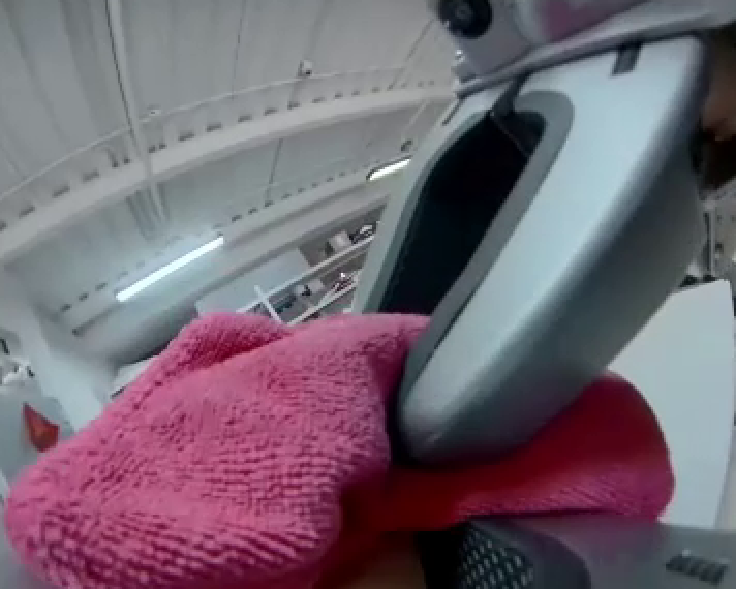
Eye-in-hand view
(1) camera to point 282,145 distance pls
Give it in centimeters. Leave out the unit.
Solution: 282
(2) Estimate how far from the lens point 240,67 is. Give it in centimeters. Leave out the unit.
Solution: 175
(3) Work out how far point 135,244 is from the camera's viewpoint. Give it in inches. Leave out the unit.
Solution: 98
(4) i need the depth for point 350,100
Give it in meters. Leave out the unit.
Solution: 2.79
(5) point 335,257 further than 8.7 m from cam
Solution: no
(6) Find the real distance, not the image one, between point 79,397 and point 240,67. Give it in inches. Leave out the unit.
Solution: 109
